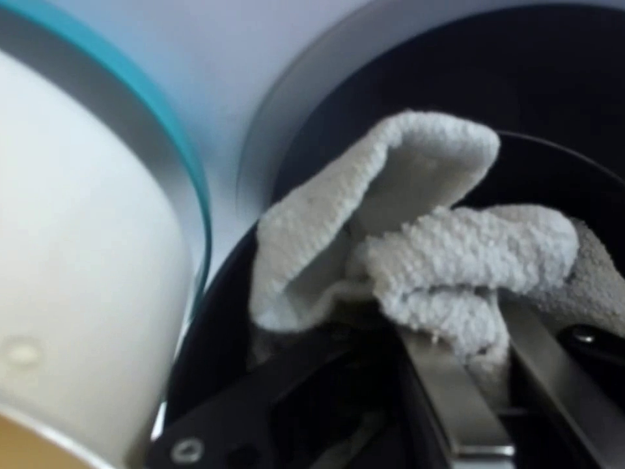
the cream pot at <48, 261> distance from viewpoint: 3.5 inches.
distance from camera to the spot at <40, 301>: 3.3 inches.
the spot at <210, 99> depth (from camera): 5.3 inches.
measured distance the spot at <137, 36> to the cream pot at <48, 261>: 2.5 inches.
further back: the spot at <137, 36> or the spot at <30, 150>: The spot at <137, 36>.
